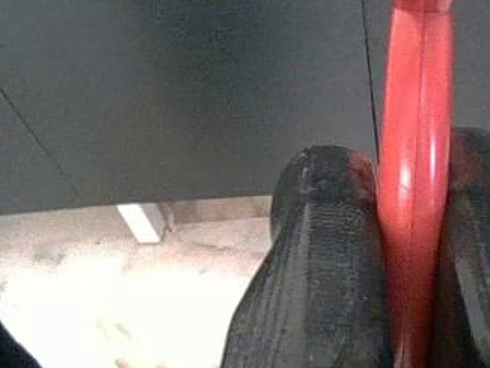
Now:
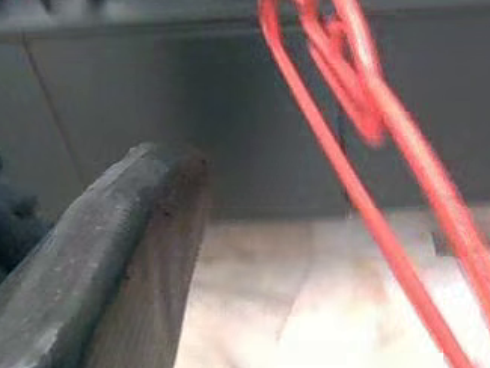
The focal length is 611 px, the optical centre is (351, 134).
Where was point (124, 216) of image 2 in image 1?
on the gripper
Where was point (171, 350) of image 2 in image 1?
on the gripper
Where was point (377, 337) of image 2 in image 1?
hidden
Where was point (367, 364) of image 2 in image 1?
hidden
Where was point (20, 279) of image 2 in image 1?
on the gripper
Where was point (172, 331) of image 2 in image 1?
on the gripper
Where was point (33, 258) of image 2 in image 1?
on the gripper
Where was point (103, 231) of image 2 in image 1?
on the gripper
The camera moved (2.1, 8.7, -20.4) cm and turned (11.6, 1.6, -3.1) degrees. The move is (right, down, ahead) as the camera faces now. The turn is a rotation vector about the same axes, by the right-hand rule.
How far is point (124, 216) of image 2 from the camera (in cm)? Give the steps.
In image 1: it moves with the camera, so can't triangulate
Estimated depth ≈ 7.0 cm
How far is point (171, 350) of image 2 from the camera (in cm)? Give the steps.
In image 1: it moves with the camera, so can't triangulate
Estimated depth ≈ 8.1 cm
